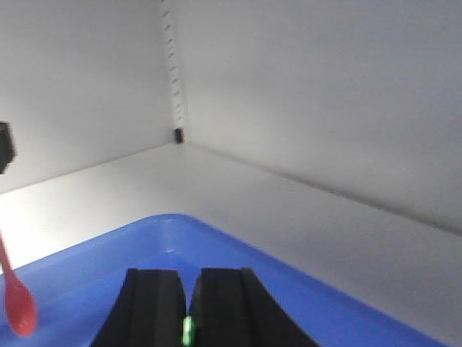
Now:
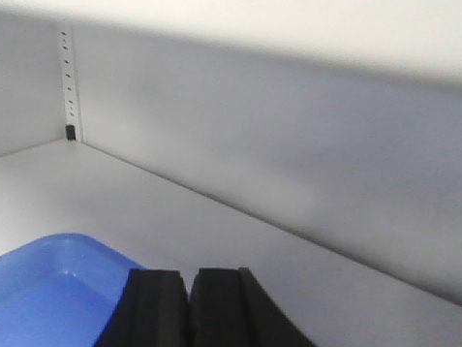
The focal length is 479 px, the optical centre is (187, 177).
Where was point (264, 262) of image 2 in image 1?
[379, 246]
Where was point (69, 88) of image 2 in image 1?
[176, 92]
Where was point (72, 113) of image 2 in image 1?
[180, 117]
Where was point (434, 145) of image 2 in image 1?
out of view
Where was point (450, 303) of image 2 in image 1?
out of view
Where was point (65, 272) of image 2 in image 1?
[168, 251]
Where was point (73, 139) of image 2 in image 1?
[181, 141]
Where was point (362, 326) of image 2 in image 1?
out of view
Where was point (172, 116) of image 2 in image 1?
[276, 106]
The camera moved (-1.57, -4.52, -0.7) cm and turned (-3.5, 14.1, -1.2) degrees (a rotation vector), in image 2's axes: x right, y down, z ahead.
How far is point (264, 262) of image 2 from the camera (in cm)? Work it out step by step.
In image 1: (379, 246)
Lens distortion: small
Corrected for the turn = (379, 246) rotated by (3.5, -14.1, 1.2) degrees = (250, 215)
Disparity in y = 215 - 262 = -47 px
Pixels from centre = 215 - 177 = 38 px
Depth = (focal length * move down - pixels from centre * move ahead) / disparity = (479 * (-4.52) - 38 * (-0.7)) / (-47) = (-2165.08 - (-26.6)) / (-47) = -2138.48 / (-47) = 45.5 cm
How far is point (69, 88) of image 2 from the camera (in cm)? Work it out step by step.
In image 1: (176, 92)
Lens distortion: small
Corrected for the turn = (176, 92) rotated by (3.5, -14.1, 1.2) degrees = (56, 56)
Disparity in y = 56 - 88 = -32 px
Pixels from centre = 56 - 177 = -121 px
Depth = (focal length * move down - pixels from centre * move ahead) / disparity = (479 * (-4.52) - (-121) * (-0.7)) / (-32) = (-2165.08 - 84.7) / (-32) = -2249.78 / (-32) = 70.3 cm
